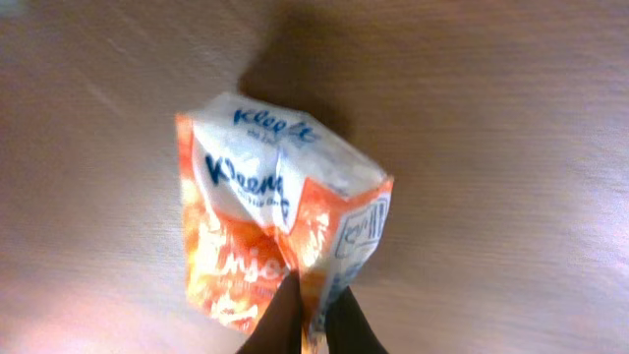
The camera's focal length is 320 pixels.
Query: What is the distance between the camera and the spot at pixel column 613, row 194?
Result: 0.08 m
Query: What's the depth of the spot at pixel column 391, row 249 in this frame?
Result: 0.11 m
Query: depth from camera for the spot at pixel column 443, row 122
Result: 0.08 m
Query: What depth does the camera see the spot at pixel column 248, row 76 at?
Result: 0.09 m
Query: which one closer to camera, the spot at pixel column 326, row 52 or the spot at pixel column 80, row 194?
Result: The spot at pixel column 326, row 52
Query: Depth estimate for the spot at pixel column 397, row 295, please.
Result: 0.11 m
